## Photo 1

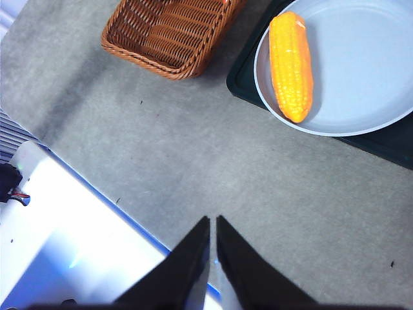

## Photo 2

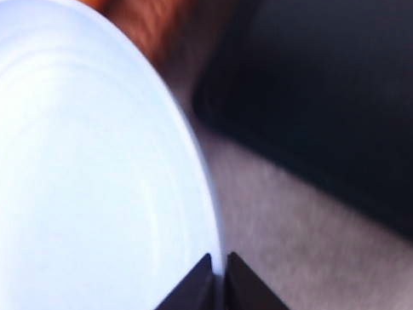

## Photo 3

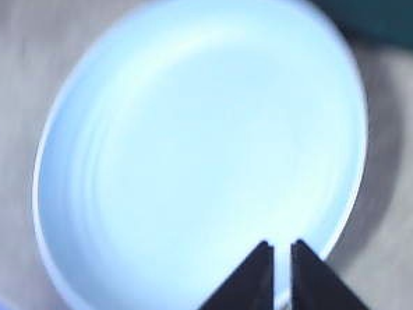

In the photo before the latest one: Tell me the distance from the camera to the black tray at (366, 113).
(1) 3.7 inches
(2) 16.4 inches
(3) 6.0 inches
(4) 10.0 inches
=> 4
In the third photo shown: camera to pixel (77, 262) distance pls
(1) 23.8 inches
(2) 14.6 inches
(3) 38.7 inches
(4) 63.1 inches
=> 2
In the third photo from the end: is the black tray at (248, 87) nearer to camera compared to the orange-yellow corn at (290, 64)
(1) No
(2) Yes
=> 1
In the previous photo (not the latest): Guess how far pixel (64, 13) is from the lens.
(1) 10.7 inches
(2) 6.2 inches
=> 2
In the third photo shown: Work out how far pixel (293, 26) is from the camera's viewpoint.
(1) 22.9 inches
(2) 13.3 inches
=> 2
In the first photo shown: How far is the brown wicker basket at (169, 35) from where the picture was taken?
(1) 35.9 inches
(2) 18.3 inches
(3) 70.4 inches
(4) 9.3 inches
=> 2
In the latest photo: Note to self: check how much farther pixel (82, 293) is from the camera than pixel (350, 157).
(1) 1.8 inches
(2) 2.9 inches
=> 1
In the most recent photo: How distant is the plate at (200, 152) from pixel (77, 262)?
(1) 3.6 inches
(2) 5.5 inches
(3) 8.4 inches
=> 1
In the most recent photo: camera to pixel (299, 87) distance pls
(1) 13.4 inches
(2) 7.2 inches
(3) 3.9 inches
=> 1
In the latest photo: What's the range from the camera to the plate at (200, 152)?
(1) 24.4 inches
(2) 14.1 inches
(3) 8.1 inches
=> 2
